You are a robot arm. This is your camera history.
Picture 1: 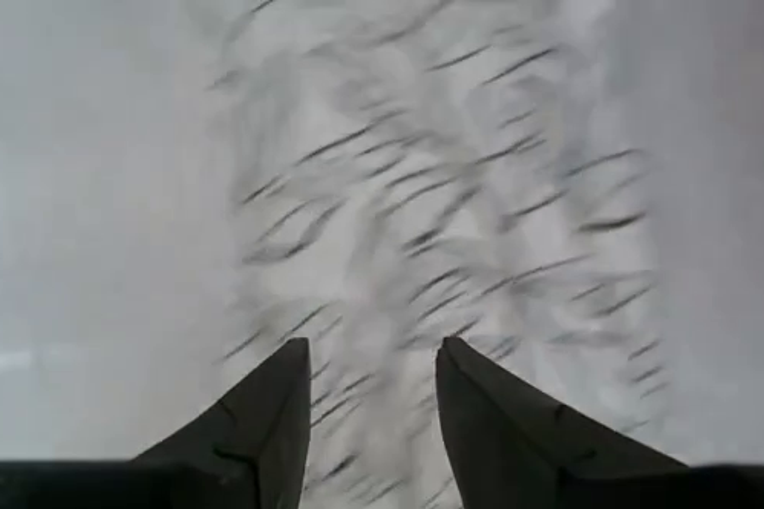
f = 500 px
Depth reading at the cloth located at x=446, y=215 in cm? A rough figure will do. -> 21
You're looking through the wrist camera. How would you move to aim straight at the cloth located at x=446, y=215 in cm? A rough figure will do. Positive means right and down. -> 4, -1
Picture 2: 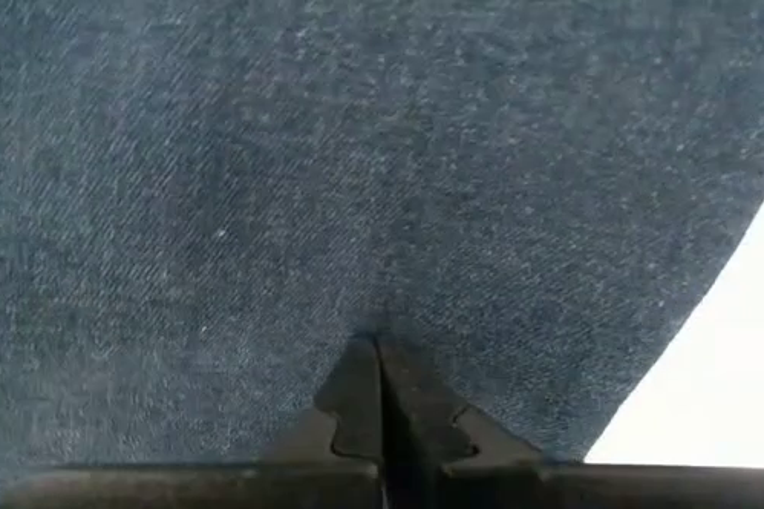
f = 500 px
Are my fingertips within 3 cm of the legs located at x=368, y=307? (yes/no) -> yes
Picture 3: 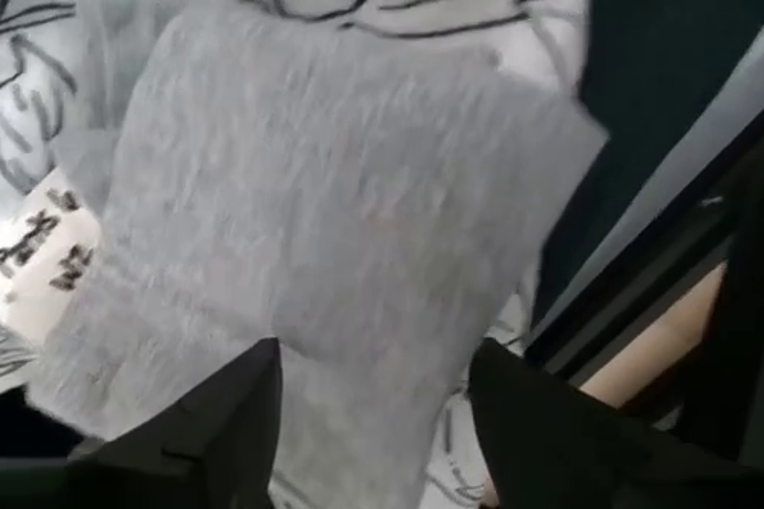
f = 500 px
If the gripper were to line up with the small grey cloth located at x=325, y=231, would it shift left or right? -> left
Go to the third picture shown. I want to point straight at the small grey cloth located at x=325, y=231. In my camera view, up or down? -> up
